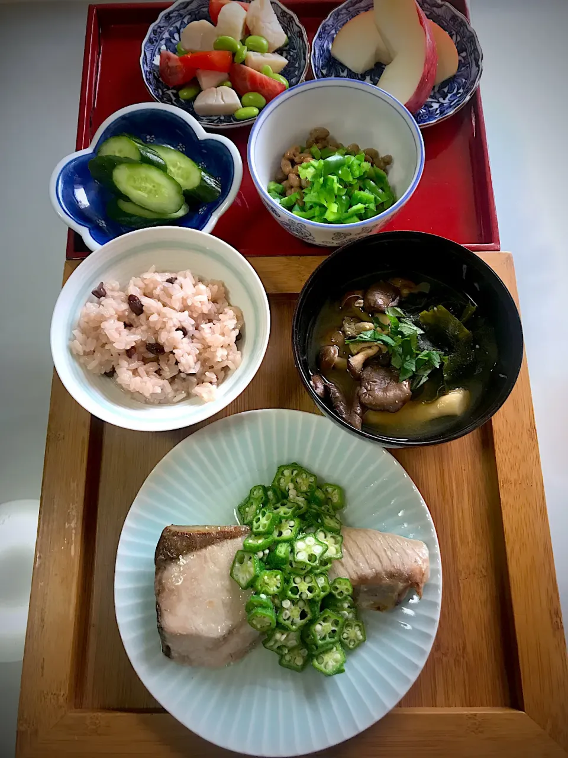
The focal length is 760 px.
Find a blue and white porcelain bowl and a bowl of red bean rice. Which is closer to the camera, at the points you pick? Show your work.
Blue and white porcelain bowl: at (151, 129), depth ≈ 46.9 cm
Bowl of red bean rice: at (160, 328), depth ≈ 41.5 cm
Compare the depths: 41.5 < 46.9
Answer: bowl of red bean rice
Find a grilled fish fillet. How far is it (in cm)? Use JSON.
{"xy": [222, 603], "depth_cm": 39.9}
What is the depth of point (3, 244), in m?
0.601
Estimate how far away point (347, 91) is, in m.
0.453
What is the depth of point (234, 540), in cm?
40.6
